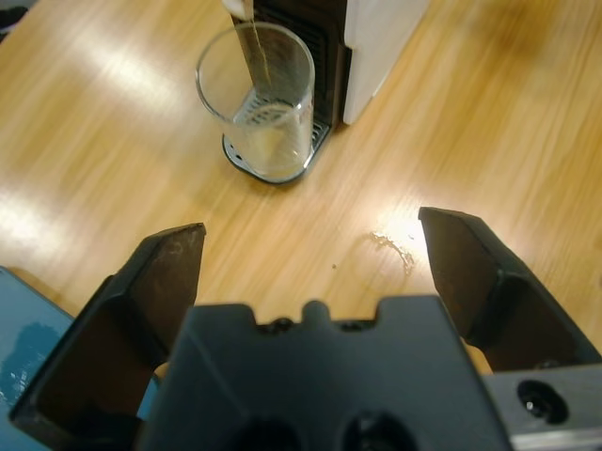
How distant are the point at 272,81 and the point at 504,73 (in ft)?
0.816

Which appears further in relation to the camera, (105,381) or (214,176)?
(214,176)

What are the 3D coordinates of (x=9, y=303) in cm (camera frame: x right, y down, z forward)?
(-28.4, 5.8, 25.8)

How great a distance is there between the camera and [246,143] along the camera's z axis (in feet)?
0.619

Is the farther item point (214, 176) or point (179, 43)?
point (179, 43)

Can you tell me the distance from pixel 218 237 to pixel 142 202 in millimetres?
85

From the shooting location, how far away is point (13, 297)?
0.259 m

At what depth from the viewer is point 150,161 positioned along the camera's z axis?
282mm

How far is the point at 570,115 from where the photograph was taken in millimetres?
280

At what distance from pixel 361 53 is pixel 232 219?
0.172 m

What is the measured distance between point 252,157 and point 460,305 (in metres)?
0.175

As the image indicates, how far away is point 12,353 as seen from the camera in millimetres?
250

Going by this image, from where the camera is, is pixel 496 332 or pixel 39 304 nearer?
pixel 496 332

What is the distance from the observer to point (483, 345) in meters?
0.085

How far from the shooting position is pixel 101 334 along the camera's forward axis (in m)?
0.068

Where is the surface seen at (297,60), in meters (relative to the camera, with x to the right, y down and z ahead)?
(-0.006, -0.122, 0.186)

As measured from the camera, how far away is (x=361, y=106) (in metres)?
0.268
